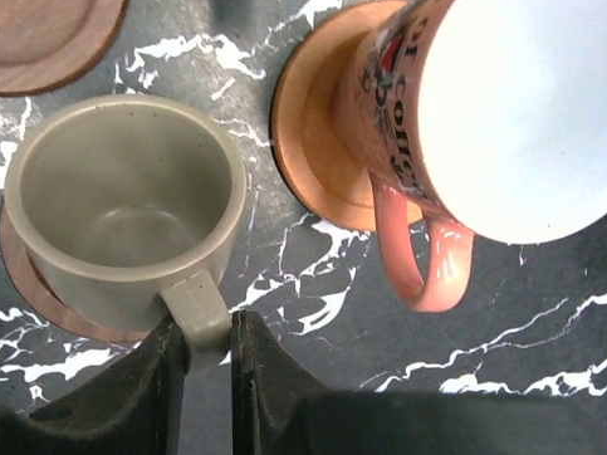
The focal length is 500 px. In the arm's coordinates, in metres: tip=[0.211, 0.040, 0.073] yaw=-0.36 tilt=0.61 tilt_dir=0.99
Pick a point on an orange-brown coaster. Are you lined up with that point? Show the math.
Orange-brown coaster: at (329, 182)
Going straight down, the gripper lands at: (210, 318)
Offset right in the picture ≈ 0.056 m
Offset up in the picture ≈ 0.033 m
Picture right, in the arm's axes = (cos(yaw), sin(yaw)) = (cos(-0.36), sin(-0.36)) = (0.936, -0.352)
Picture up, in the arm's axes = (-sin(yaw), cos(yaw)) = (0.352, 0.936)
Move = offset right · picture right + offset up · picture up = 0.056 · (0.936, -0.352) + 0.033 · (0.352, 0.936) = (0.064, 0.011) m
New position = tip + move = (0.211, 0.040) + (0.064, 0.011) = (0.275, 0.051) m
Length of the move = √(0.064² + 0.011²) = 0.065 m
Lined up (within 0.02 m)? 0.065 ≥ 0.02, so no
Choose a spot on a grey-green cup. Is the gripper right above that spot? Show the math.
Grey-green cup: at (126, 187)
Going straight down, the gripper lands at: (210, 318)
Offset right in the picture ≈ -0.024 m
Offset up in the picture ≈ 0.034 m
Picture right, in the arm's axes = (cos(yaw), sin(yaw)) = (cos(-0.36), sin(-0.36)) = (0.936, -0.352)
Picture up, in the arm's axes = (-sin(yaw), cos(yaw)) = (0.352, 0.936)
Move = offset right · picture right + offset up · picture up = -0.024 · (0.936, -0.352) + 0.034 · (0.352, 0.936) = (-0.010, 0.040) m
New position = tip + move = (0.211, 0.040) + (-0.010, 0.040) = (0.201, 0.080) m
Length of the move = √((-0.010)² + 0.040²) = 0.041 m
Lined up (within 0.02 m)? 0.041 ≥ 0.02, so no
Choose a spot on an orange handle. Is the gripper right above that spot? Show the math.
Orange handle: at (441, 292)
Going straight down, the gripper lands at: (210, 318)
Offset right in the picture ≈ 0.066 m
Offset up in the picture ≈ 0.010 m
Picture right, in the arm's axes = (cos(yaw), sin(yaw)) = (cos(-0.36), sin(-0.36)) = (0.936, -0.352)
Picture up, in the arm's axes = (-sin(yaw), cos(yaw)) = (0.352, 0.936)
Move = offset right · picture right + offset up · picture up = 0.066 · (0.936, -0.352) + 0.010 · (0.352, 0.936) = (0.065, -0.014) m
New position = tip + move = (0.211, 0.040) + (0.065, -0.014) = (0.276, 0.026) m
Length of the move = √(0.065² + (-0.014)²) = 0.066 m
Lined up (within 0.02 m)? 0.066 ≥ 0.02, so no
